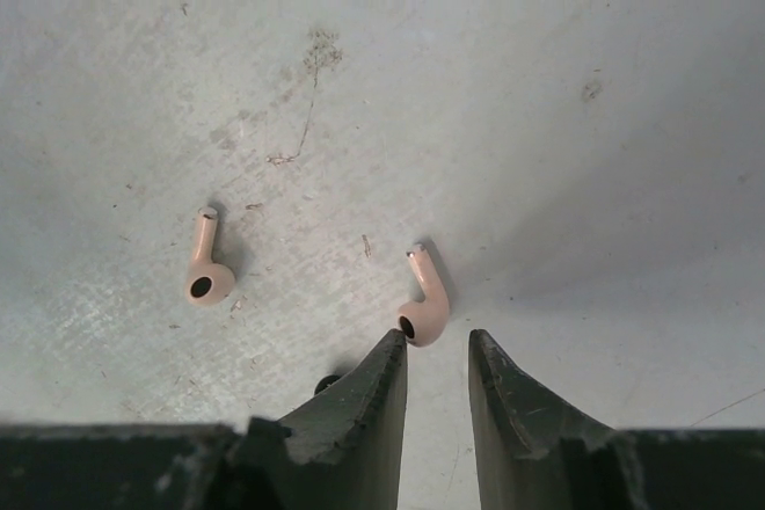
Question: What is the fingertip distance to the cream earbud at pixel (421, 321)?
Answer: ~0.9 cm.

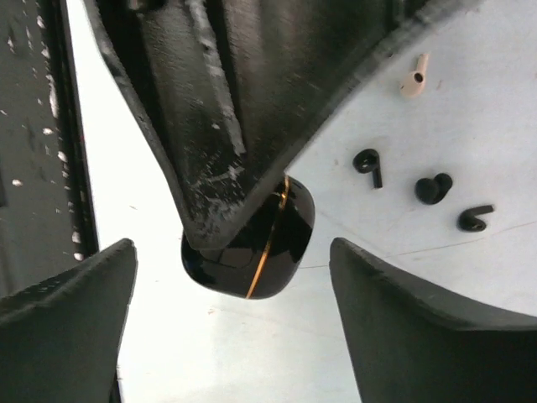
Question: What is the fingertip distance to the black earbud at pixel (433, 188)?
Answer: ~17.8 cm.

